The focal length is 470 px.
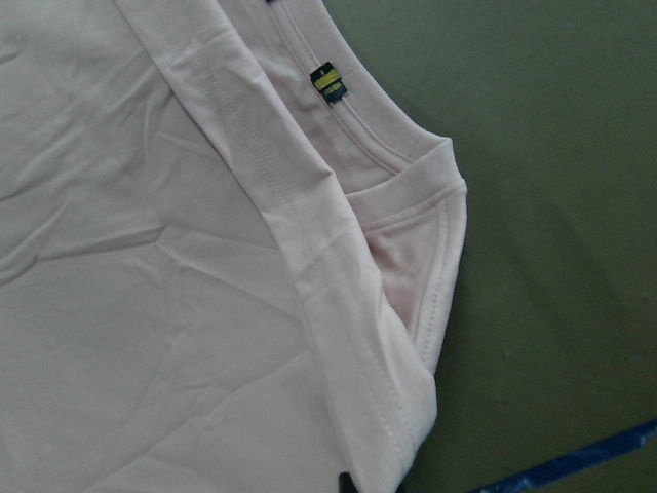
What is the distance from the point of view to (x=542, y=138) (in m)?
0.222

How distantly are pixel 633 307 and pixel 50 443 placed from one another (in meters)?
0.303

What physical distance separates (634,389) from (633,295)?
1.75 inches

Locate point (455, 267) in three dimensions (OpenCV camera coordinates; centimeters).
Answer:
(5.8, 1.1, 22.0)

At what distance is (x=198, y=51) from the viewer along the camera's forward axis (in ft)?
0.774

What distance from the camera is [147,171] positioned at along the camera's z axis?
0.247 metres

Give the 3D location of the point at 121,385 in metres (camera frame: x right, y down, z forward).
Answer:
(-0.110, 0.074, 0.250)

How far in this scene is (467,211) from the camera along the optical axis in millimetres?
227

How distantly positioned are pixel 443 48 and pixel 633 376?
178 millimetres

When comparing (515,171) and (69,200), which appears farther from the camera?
(69,200)

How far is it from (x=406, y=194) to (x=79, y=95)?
0.178 meters

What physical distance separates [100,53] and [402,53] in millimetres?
156

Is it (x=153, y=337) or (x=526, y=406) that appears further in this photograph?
(x=153, y=337)

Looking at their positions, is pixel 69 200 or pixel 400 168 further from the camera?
pixel 69 200

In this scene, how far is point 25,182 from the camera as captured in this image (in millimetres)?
253

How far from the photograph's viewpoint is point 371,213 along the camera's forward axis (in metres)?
0.231

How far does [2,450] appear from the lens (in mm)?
258

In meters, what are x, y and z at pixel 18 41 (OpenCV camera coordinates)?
(-0.166, -0.109, 0.253)

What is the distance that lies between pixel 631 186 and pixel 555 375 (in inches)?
3.72

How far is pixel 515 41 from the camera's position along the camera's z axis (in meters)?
0.222

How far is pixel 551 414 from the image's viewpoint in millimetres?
226
